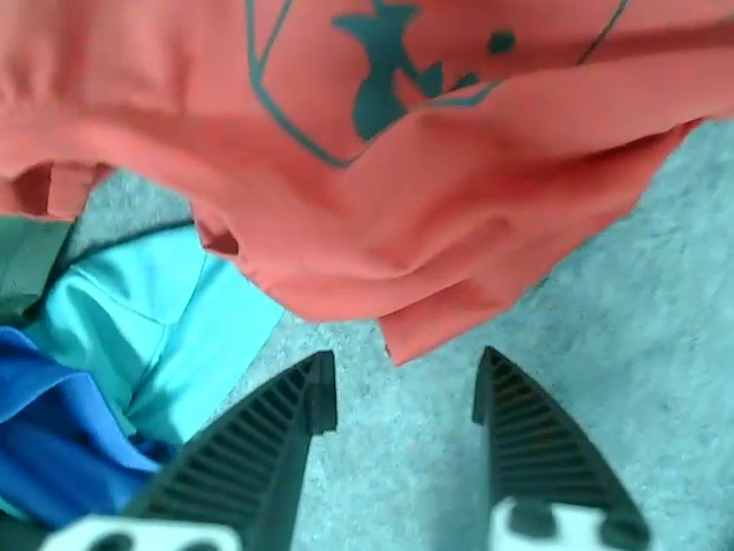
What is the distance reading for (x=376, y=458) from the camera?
0.262 metres

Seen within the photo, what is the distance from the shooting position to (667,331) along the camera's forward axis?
23.0 cm

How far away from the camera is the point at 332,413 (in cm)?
12.4

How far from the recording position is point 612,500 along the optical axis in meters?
0.081

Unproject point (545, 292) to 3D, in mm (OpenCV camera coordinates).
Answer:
(74, 7, 220)

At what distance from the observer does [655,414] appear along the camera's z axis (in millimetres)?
251

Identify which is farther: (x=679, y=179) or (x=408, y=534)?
(x=408, y=534)

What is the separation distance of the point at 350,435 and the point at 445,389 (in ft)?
0.172

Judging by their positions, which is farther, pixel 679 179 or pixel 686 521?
pixel 686 521

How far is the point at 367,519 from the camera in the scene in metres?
0.282

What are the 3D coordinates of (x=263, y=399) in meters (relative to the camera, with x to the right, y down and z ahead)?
(-0.022, 0.026, 0.110)

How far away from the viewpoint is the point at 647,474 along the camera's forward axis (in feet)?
0.881

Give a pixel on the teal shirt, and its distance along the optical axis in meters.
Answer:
(172,311), 0.229 meters

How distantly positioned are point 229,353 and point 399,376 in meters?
0.077

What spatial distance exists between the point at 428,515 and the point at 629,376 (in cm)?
12.5

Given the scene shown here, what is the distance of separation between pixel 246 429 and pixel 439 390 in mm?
155

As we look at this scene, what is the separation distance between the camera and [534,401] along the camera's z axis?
4.19 inches
